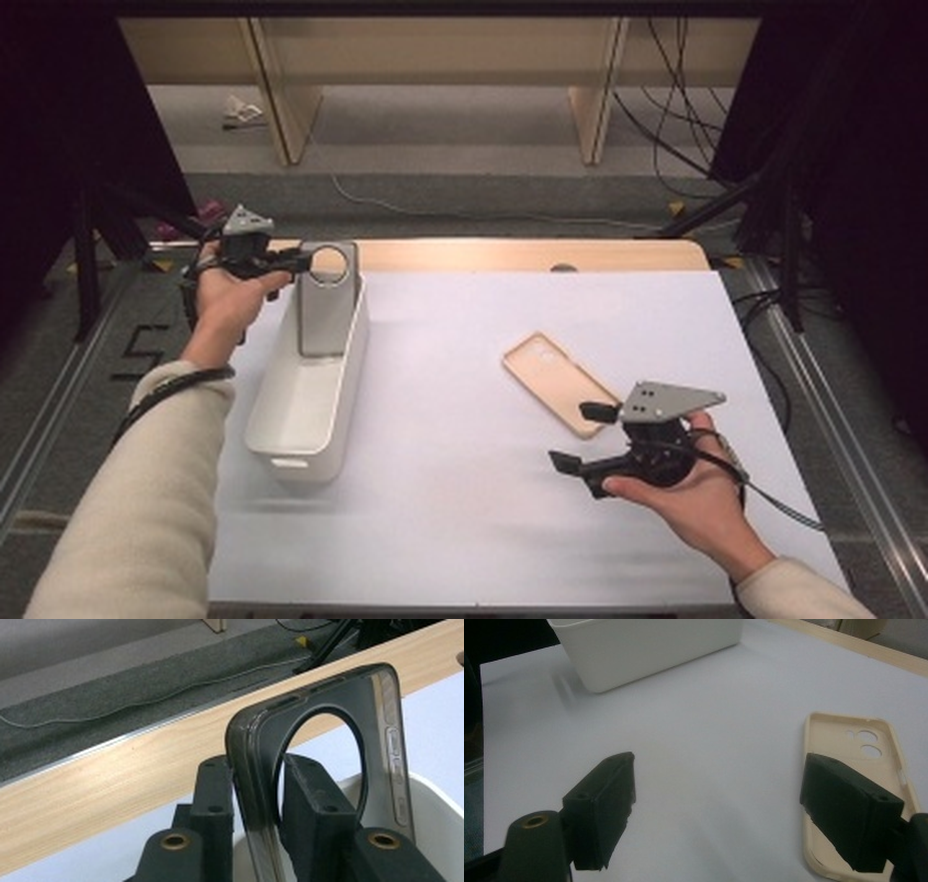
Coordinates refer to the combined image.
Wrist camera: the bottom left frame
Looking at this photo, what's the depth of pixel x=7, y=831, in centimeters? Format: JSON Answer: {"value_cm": 27.0}
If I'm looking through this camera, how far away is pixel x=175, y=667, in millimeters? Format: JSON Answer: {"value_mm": 1541}
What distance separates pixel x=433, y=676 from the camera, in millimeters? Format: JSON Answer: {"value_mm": 395}
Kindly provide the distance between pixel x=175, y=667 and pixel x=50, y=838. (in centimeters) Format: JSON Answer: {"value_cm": 134.6}
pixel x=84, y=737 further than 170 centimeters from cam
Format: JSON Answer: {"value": false}
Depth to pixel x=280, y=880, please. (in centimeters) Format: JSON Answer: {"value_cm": 10.2}
